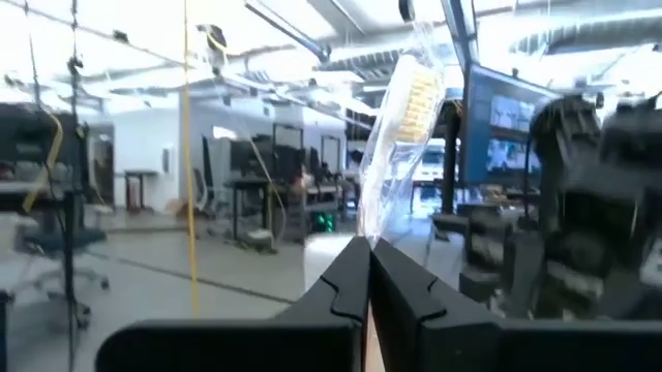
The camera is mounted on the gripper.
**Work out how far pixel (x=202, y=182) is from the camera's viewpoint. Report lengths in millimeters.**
5429 mm, roughly.

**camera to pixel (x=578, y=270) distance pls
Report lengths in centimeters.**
The camera is 24.3 cm from pixel (x=578, y=270).

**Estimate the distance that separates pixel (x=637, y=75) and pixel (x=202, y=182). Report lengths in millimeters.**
It comes to 6431 mm.

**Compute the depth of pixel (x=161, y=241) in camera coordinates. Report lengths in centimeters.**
461.1 cm from the camera.

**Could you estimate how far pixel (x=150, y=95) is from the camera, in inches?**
The depth is 221.4 in.

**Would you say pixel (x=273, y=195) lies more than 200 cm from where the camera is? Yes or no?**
yes

